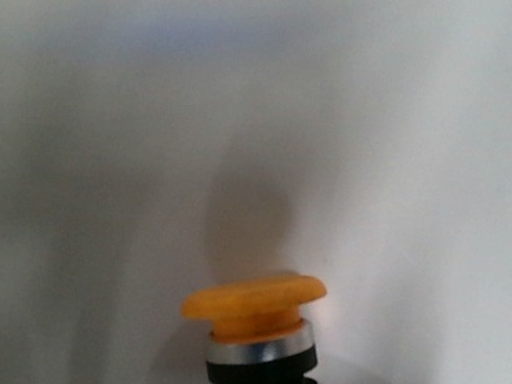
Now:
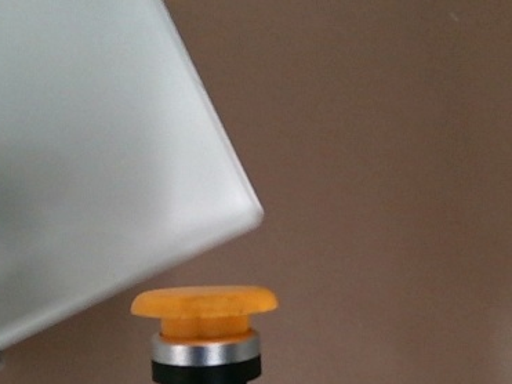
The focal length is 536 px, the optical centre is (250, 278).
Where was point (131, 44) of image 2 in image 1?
out of view
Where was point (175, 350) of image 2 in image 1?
moved
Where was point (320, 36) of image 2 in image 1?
out of view
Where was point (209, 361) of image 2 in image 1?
moved
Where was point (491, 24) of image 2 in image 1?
out of view
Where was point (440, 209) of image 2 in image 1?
out of view
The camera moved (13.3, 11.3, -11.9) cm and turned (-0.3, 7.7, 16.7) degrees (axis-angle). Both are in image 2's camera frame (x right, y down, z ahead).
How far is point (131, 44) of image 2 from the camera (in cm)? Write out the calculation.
Match in image 1: out of view, so can't triangulate
Estimated depth ≈ 28.8 cm
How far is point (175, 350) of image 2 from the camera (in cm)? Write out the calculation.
Match in image 1: it moved, so can't triangulate
Estimated depth ≈ 13.6 cm
